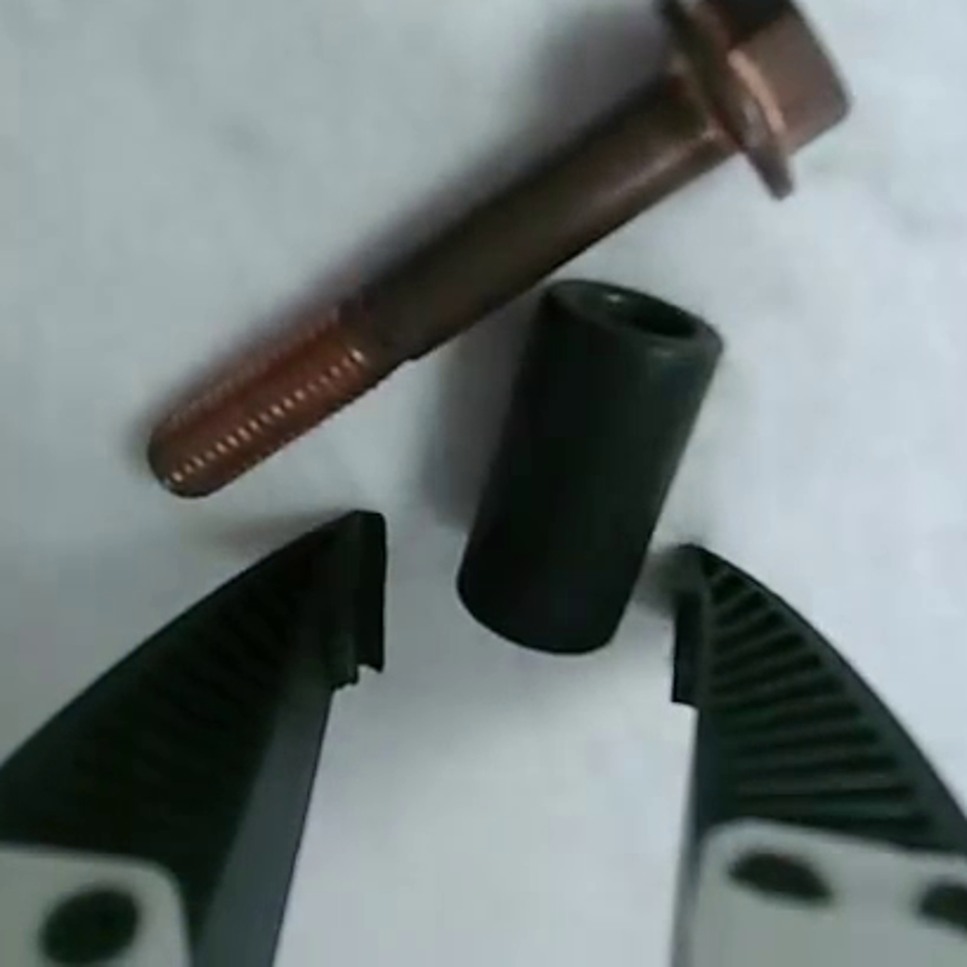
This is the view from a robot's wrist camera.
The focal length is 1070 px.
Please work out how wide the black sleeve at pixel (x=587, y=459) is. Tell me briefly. Roughly 0.8 inches.
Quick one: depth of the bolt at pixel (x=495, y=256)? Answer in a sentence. Its depth is about 4.4 inches.
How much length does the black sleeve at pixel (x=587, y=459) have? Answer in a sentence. It comes to about 1.7 inches.
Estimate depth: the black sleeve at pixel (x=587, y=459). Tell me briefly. 4.6 inches from the camera.
